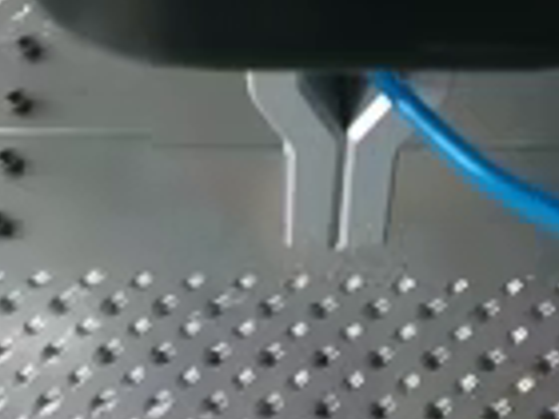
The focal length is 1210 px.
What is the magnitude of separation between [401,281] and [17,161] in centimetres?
16.3

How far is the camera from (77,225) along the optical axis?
1.571ft

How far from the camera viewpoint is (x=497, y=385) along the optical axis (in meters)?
0.440

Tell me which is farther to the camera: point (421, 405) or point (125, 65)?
point (125, 65)

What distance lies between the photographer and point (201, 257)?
0.469 meters

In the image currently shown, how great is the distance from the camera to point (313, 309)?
459 millimetres

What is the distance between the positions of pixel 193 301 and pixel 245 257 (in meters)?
0.027

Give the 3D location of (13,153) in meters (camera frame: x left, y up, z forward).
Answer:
(0.109, 0.023, 0.493)

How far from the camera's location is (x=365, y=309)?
0.458 meters

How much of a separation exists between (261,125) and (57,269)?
4.06 inches

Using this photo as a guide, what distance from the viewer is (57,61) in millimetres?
522

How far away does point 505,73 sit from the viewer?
51.4 cm

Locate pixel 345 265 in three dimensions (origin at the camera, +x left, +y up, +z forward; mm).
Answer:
(-25, -21, 467)

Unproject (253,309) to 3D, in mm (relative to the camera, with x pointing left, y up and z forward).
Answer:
(10, -38, 457)

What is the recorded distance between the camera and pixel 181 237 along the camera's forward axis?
475mm

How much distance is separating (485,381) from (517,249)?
0.057 meters

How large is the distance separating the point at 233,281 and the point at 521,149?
13.0 cm

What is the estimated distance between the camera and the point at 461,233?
1.551 ft

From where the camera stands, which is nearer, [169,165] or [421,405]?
[421,405]

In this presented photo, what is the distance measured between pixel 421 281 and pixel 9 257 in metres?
0.159
